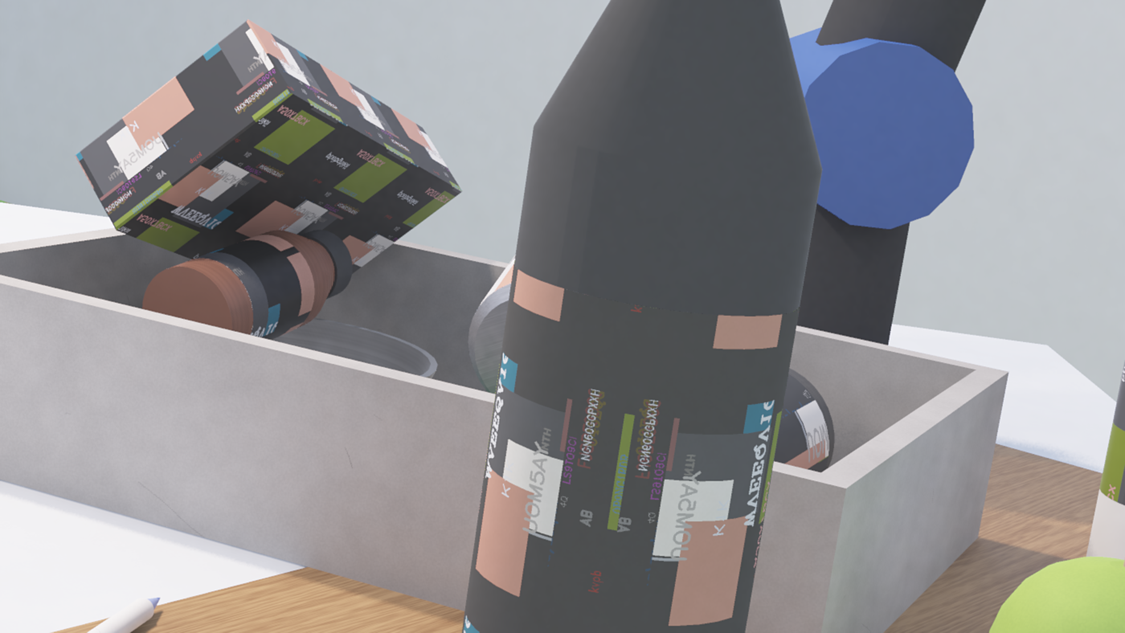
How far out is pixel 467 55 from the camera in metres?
4.145

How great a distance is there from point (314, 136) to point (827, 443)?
243 millimetres

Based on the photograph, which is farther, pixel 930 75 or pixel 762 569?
pixel 930 75

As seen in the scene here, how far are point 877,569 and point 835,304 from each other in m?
0.292

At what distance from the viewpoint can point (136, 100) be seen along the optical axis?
4.828 m

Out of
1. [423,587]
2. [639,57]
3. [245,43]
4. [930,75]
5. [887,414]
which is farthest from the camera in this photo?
[930,75]

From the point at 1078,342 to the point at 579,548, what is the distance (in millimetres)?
2890

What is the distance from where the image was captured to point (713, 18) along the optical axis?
0.528 metres

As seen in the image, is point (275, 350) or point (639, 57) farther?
point (275, 350)

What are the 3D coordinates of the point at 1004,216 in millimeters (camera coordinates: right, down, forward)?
(701, -159, 3392)

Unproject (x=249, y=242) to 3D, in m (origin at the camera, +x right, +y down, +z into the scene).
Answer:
(-0.129, -0.030, 0.879)

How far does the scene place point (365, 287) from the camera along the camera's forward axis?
40.31 inches

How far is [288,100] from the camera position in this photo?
2.719 ft

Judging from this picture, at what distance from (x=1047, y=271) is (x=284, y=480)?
2.725 meters

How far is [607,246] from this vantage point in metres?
0.526

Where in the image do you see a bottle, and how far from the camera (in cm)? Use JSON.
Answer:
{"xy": [255, 283], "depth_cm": 85.4}

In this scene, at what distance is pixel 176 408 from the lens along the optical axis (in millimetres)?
778

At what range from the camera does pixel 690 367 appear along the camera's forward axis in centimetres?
53.0
